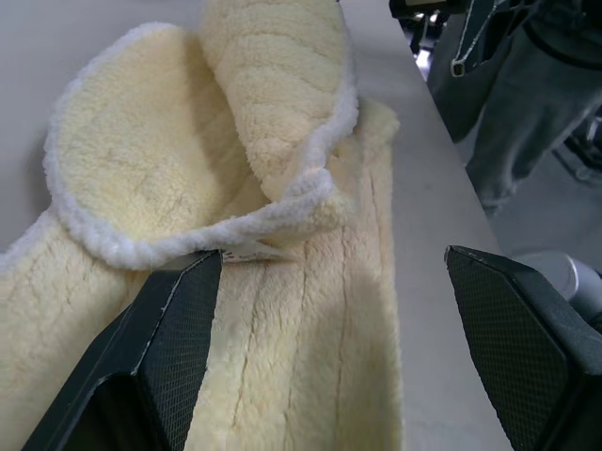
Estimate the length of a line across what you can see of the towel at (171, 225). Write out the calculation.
Real span ≈ 12.7 cm
Edge pixels: (34, 225), (389, 225)
Apparent span = 389 - 34 = 355 px
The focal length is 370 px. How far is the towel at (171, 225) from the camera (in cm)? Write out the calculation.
Depth = focal length · real span / apparent span = 370 · 12.7 / 355 = 13.2 cm
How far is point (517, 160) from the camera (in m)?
0.883
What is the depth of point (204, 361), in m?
0.090
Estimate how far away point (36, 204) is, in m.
0.117
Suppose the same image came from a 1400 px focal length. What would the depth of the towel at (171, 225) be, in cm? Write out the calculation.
Depth = focal length · real span / apparent span = 1400 · 12.7 / 355 = 50.1 cm
